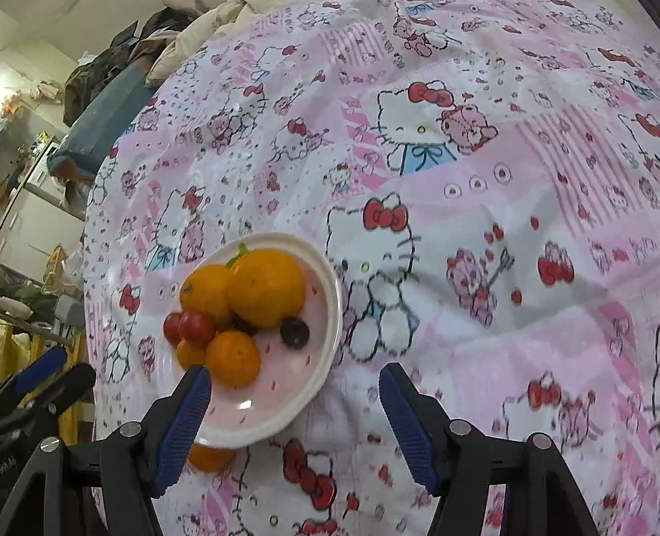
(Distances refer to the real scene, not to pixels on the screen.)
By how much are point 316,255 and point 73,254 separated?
208.8 centimetres

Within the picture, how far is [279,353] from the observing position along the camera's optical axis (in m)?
0.241

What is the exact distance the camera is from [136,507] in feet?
0.127

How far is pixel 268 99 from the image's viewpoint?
1.318ft

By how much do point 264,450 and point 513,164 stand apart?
298 mm

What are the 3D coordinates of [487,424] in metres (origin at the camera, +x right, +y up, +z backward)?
(0.100, -0.092, -0.150)

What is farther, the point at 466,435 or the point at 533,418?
the point at 533,418

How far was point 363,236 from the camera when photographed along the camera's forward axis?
242mm

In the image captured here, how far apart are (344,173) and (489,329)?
189 mm

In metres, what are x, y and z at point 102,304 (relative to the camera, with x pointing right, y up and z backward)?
(-0.350, -0.050, -0.370)

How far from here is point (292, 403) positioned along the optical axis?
0.192 metres

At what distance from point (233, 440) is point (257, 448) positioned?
3.4 cm

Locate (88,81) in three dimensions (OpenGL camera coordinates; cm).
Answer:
(-68.6, 58.8, -55.3)

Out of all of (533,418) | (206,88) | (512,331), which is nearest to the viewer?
(533,418)

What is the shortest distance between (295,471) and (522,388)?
16.9 centimetres

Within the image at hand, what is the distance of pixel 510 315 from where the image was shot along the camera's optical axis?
0.576 ft

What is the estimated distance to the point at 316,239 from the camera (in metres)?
0.265

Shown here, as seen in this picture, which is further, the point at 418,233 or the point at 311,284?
the point at 311,284

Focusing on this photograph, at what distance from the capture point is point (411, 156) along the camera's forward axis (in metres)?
0.255

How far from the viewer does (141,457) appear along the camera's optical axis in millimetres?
58

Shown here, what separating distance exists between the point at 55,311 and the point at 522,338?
2278 mm

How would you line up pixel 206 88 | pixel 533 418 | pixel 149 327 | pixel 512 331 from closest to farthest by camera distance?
pixel 533 418 < pixel 512 331 < pixel 149 327 < pixel 206 88

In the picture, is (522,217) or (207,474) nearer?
(522,217)
